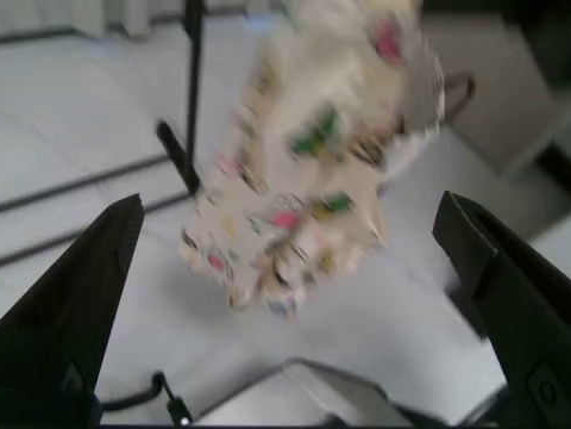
Of pixel (x=204, y=390) and pixel (x=71, y=125), the lower depth value goes to pixel (x=204, y=390).
Given pixel (x=457, y=184) and pixel (x=391, y=312), the farther one from the lens is pixel (x=457, y=184).
How much farther pixel (x=521, y=172) is than pixel (x=92, y=93) from the camera: 13 in.
In camera coordinates, pixel (x=173, y=292) has a depth of 35 in.
